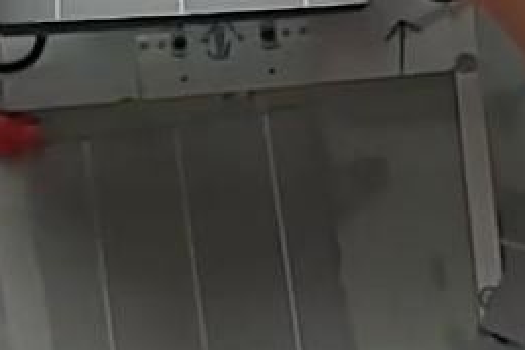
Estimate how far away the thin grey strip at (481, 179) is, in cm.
64.9
